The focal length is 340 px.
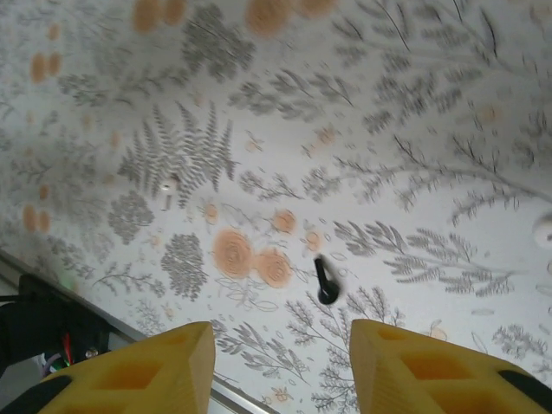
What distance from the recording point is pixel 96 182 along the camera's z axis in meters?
0.383

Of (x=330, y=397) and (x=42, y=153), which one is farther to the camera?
(x=42, y=153)

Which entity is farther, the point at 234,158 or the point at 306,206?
the point at 234,158

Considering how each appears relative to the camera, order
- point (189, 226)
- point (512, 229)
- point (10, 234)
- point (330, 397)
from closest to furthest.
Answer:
point (512, 229)
point (330, 397)
point (189, 226)
point (10, 234)

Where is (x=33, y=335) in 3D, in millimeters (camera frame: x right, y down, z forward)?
(-274, 145, 379)

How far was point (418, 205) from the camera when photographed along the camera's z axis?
0.207m

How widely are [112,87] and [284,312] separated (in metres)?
0.296

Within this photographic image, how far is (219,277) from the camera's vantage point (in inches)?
11.51

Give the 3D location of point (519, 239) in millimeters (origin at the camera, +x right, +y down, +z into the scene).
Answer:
(132, 18, 180)

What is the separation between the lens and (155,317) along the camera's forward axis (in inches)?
13.34

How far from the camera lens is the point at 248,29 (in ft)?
0.876

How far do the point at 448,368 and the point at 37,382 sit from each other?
1.994 feet

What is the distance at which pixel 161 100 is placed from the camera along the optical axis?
1.056 ft

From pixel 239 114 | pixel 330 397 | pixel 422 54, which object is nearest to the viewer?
pixel 422 54

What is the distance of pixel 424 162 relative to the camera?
8.03 inches

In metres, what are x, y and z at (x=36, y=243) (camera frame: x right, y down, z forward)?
(-0.330, 0.051, 0.464)

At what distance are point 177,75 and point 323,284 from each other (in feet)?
0.745

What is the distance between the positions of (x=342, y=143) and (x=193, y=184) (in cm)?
14.2

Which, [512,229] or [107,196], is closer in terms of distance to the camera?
[512,229]

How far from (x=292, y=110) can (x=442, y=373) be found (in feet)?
0.686

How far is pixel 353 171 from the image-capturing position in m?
0.227

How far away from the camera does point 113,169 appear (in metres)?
0.366
